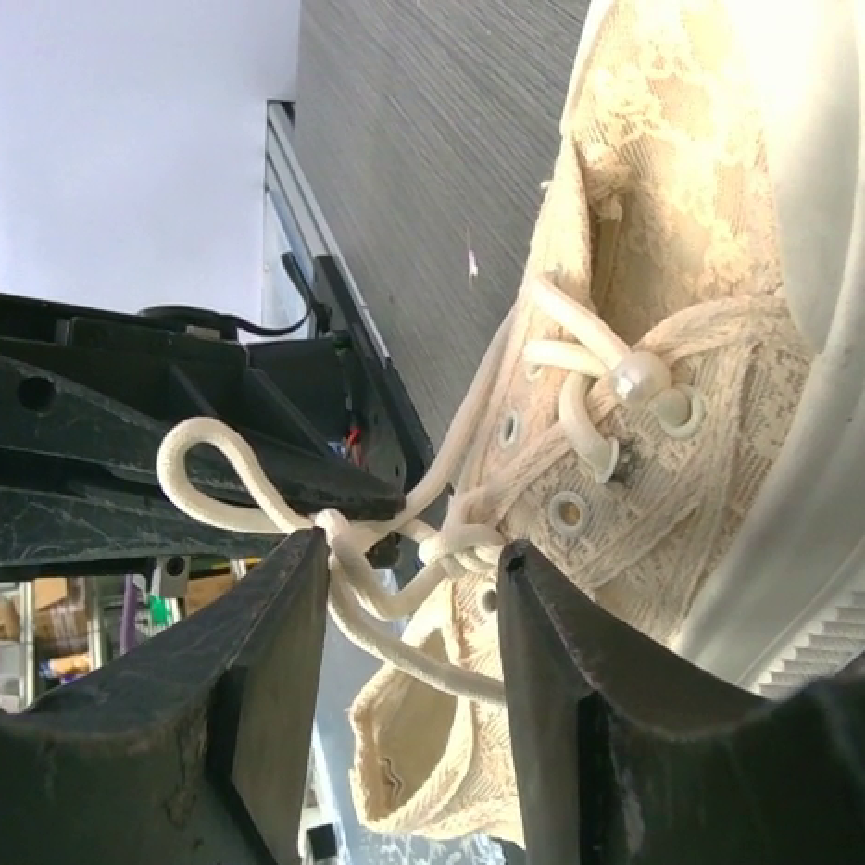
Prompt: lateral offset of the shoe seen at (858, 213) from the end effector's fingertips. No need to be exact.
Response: 6 cm to the right

